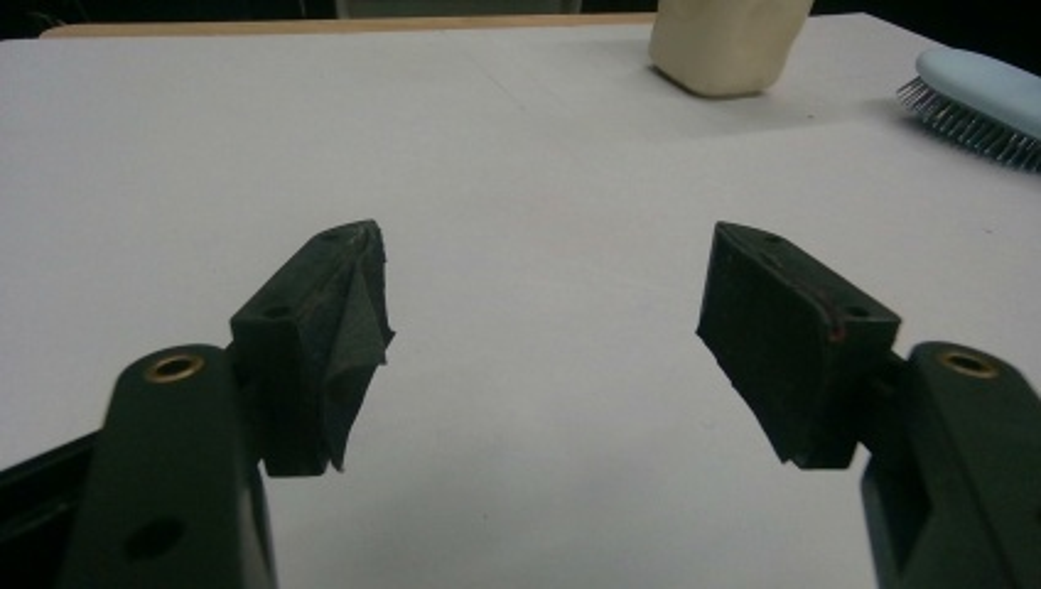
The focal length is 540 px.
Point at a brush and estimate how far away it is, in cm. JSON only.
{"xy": [973, 96], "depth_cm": 36.0}
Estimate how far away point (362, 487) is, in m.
0.144
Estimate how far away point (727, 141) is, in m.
0.333
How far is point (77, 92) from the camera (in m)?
0.289
